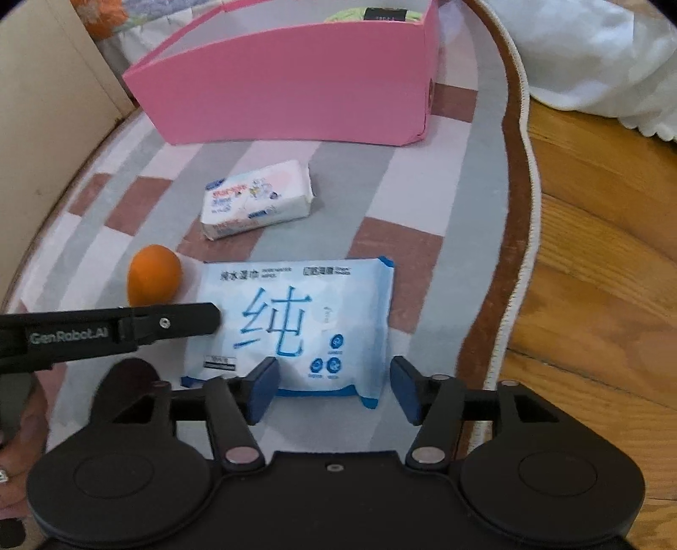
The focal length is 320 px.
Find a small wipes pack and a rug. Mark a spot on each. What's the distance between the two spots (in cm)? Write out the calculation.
Small wipes pack: pixel (316, 316), depth ≈ 16.3 cm
Rug: pixel (449, 205), depth ≈ 19.8 cm
Offset in the image plane ≈ 11.3 cm
Depth offset = 19.8 − 16.3 = 3.5 cm
Total distance = √(offset in the image plane² + depth offset²) = √(11.3² + 3.5²) = 11.8 cm
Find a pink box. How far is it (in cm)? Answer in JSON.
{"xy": [254, 69], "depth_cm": 18.3}
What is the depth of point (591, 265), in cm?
16.7
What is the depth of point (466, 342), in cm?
15.9
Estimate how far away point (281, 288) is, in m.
0.173
